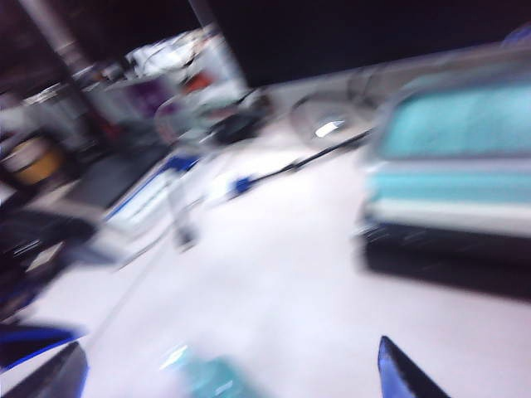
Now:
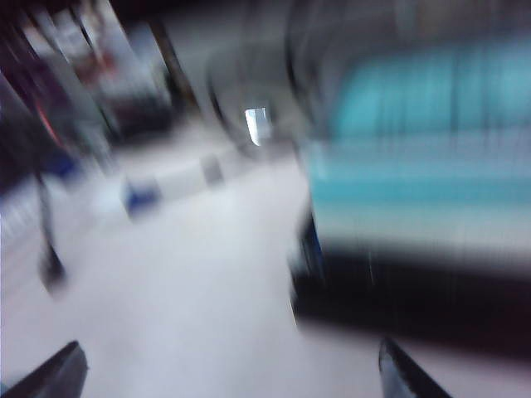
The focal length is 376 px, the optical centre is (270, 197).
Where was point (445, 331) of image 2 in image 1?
[462, 280]
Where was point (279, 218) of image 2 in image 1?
[345, 199]
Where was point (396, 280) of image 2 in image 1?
[428, 246]
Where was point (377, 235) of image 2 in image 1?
[415, 214]
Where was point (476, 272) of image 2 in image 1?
[485, 240]
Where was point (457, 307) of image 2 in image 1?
[470, 264]
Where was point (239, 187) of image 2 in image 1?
[313, 174]
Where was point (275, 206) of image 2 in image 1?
[342, 189]
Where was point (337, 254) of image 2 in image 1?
[387, 228]
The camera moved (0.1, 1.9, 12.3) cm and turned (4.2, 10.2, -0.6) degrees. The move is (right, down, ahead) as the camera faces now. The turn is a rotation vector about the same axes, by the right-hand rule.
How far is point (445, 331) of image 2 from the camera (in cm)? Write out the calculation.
In image 1: (462, 280)
Lens distortion: small
With the camera's turn undone = (462, 280) rotated by (-4.2, -10.2, 0.6) degrees = (386, 304)
Shift in x = 386 - 445 = -59 px
Pixels from centre = 386 - 270 = 116 px
Depth = (focal length × move right - pixels from centre × move ahead) / shift = (376 × 0.1 - 116 × 12.3) / (-59) = (37.6 - 1426.8) / (-59) = -1389.2 / (-59) = 23.5 cm
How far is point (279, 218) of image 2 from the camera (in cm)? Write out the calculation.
In image 1: (345, 199)
Lens distortion: small
With the camera's turn undone = (345, 199) rotated by (-4.2, -10.2, 0.6) degrees = (277, 227)
Shift in y = 227 - 218 = 9 px, too small to triangulate
Depth by eye ≈ 38.4 cm
